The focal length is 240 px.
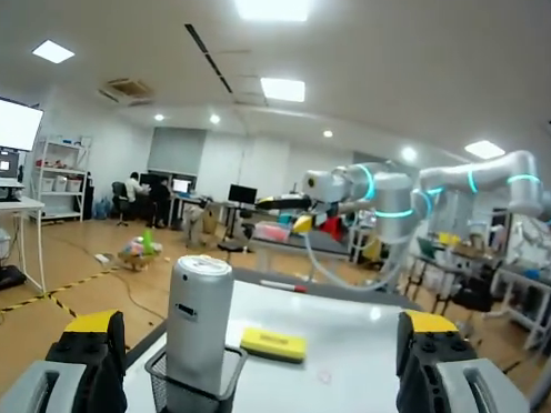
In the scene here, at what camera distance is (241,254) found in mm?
3869

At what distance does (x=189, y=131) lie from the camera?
5.01 meters

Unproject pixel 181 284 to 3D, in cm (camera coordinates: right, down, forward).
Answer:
(-6.4, 5.4, 14.7)

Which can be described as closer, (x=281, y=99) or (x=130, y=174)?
(x=281, y=99)

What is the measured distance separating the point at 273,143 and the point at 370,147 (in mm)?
2119

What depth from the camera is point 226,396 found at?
13.8 centimetres

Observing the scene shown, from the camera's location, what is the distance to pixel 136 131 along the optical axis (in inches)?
187.96

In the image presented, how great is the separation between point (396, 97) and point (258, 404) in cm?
335.4

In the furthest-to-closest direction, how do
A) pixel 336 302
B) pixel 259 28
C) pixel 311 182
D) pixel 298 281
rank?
pixel 259 28
pixel 298 281
pixel 336 302
pixel 311 182

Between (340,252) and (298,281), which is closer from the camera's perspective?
(298,281)

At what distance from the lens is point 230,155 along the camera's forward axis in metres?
4.98

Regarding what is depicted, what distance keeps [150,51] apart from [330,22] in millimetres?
2149

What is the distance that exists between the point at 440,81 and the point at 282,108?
263.7 cm

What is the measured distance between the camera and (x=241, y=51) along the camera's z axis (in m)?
2.27

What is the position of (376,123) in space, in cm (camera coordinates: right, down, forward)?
(173.7, -142.8, 362.3)

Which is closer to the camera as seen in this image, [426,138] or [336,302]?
[336,302]

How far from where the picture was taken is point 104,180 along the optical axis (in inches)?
163.51

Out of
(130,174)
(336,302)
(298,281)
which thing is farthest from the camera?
(130,174)

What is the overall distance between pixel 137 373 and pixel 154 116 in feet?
17.44

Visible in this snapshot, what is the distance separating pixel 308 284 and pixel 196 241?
326.5 cm

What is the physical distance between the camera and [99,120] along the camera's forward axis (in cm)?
369.3

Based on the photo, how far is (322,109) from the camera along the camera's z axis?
3.61m

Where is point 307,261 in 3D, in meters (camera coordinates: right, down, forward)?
(0.551, 0.946, 3.967)
